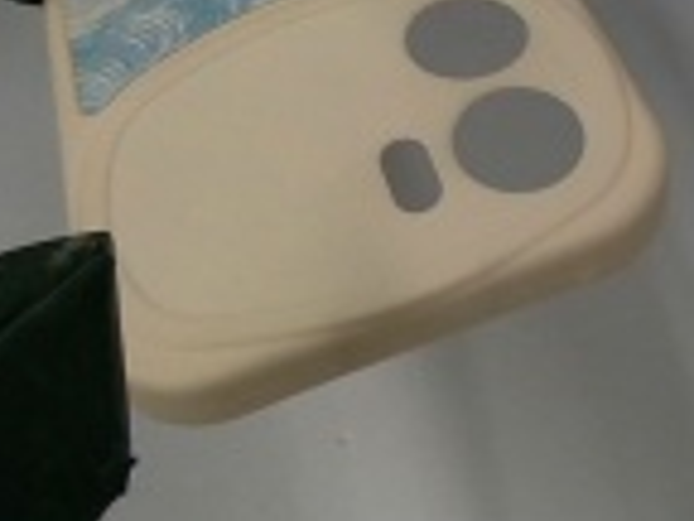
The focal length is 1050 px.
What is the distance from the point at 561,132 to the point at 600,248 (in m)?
0.02

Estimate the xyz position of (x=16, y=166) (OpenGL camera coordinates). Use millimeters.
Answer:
(-93, 28, -321)

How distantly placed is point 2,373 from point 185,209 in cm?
7.9

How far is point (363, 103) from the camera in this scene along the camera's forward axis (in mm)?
153

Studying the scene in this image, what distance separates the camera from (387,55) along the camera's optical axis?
0.516 ft

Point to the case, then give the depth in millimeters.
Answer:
(330, 94), 156 millimeters

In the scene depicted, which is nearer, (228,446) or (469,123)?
(469,123)

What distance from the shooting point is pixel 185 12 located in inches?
6.87

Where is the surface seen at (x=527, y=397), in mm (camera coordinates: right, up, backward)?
(41, -31, -236)

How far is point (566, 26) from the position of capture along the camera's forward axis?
0.15 m

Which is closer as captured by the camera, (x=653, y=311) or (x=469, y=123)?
(x=469, y=123)

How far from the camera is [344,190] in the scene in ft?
0.48

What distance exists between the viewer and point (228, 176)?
153 millimetres

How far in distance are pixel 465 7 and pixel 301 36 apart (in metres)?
0.03

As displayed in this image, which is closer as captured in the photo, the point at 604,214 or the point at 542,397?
the point at 604,214

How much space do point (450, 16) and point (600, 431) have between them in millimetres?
108

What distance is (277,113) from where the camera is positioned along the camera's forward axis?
157 mm

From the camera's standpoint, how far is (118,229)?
154mm
